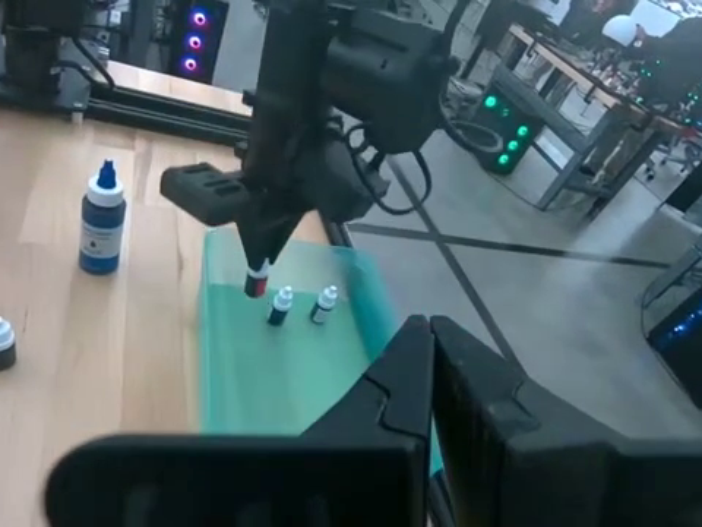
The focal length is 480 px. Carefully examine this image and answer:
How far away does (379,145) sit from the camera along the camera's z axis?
31.1 centimetres

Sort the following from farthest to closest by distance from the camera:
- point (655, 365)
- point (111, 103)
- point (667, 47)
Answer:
point (667, 47), point (655, 365), point (111, 103)

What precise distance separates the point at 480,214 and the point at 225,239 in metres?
2.74

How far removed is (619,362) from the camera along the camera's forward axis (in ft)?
7.70

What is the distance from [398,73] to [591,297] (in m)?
2.87

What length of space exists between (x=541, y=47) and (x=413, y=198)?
5.583ft

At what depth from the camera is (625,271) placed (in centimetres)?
323.4

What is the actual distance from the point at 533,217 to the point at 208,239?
3.23m

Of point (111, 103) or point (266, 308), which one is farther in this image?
point (111, 103)

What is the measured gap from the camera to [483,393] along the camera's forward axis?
67mm

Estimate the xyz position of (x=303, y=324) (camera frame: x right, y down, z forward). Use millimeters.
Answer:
(-51, 65, 514)

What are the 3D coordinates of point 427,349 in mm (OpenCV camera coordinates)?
(14, 15, 85)

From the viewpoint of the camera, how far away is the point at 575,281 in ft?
9.28

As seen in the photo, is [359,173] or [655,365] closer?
[359,173]

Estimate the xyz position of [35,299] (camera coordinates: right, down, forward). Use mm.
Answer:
(-271, 31, 418)

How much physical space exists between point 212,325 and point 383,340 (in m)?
0.17

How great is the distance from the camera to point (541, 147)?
400.2 cm

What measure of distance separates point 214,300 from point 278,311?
0.06 metres

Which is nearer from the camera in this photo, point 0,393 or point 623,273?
point 0,393

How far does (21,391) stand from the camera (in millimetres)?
359

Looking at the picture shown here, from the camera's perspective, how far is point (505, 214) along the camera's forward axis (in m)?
3.18

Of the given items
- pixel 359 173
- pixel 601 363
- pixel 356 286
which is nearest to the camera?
pixel 359 173

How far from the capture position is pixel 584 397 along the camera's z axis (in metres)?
2.04
